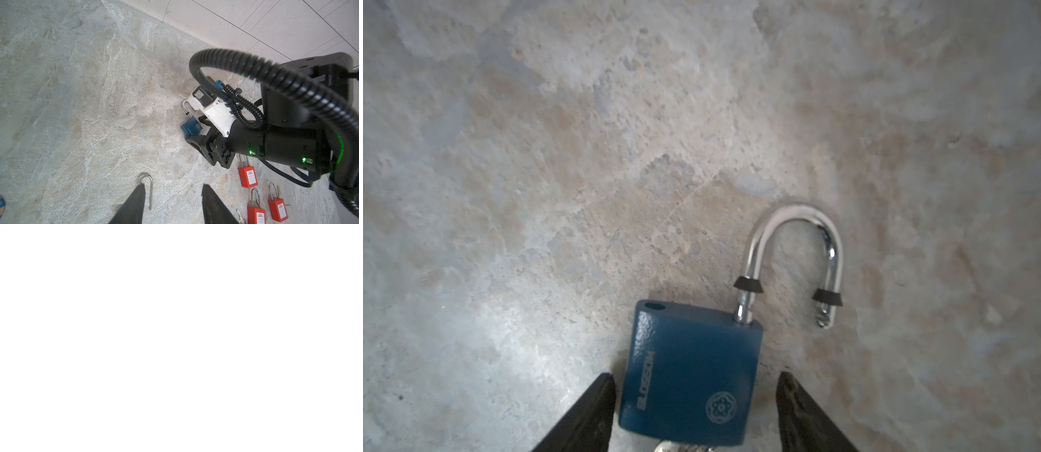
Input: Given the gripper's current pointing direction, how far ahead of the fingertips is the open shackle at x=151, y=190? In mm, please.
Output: 99 millimeters
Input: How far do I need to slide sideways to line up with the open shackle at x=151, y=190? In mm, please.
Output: 39 millimeters left
